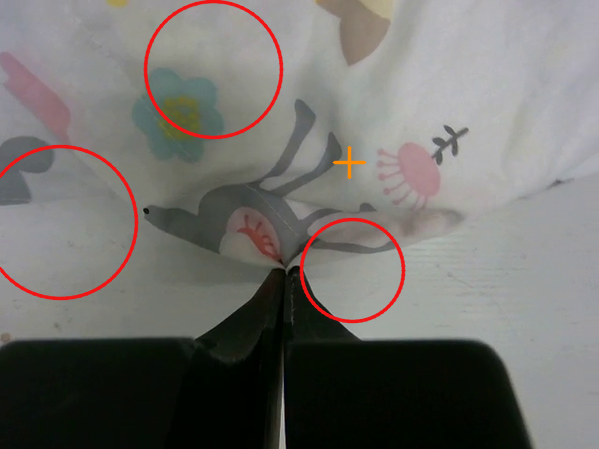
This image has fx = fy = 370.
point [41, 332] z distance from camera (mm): 159
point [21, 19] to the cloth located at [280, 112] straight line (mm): 81
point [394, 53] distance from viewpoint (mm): 118
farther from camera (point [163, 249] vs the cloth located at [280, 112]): point [163, 249]
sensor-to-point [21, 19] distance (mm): 109
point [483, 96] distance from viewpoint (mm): 127
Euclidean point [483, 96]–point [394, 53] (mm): 36
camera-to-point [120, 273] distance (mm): 148
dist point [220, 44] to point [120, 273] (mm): 96
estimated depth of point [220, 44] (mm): 114
